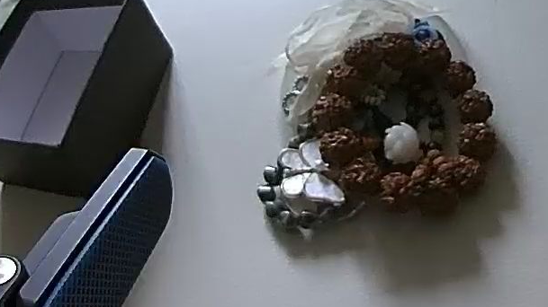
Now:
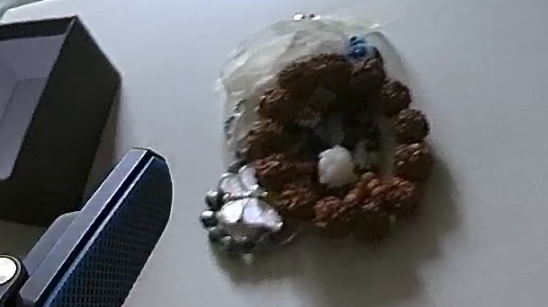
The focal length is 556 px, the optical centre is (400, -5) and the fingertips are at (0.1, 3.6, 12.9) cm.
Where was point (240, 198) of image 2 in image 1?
[301, 173]
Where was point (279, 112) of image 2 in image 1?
[347, 88]
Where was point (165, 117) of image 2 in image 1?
[215, 94]
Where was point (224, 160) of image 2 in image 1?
[282, 136]
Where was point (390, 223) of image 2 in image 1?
[454, 199]
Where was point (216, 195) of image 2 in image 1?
[275, 169]
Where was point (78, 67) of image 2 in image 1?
[133, 39]
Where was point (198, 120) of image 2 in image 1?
[249, 98]
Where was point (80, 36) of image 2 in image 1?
[137, 7]
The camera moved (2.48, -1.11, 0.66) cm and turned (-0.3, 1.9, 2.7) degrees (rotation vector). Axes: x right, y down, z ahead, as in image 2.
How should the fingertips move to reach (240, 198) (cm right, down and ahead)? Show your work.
Same point in image 1: (301, 173)
Lens distortion: too large to triangulate
Estimated depth ~ 24.6 cm
Right of the camera ~ -7.7 cm
Down from the camera ~ 9.8 cm
Offset = (right, down, depth) - fingertips = (-7.7, 9.8, 24.6) - (0.1, 3.6, 12.9) = (-7.8, 6.2, 11.7) cm
Is that point where the fingertips would close? no
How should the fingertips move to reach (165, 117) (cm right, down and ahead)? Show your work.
Same point in image 1: (215, 94)
Lens distortion: too large to triangulate
Estimated depth ~ 30.1 cm
Right of the camera ~ -13.9 cm
Down from the camera ~ 7.2 cm
Offset = (right, down, depth) - fingertips = (-13.9, 7.2, 30.1) - (0.1, 3.6, 12.9) = (-14.0, 3.6, 17.2) cm
Is that point where the fingertips would close? no
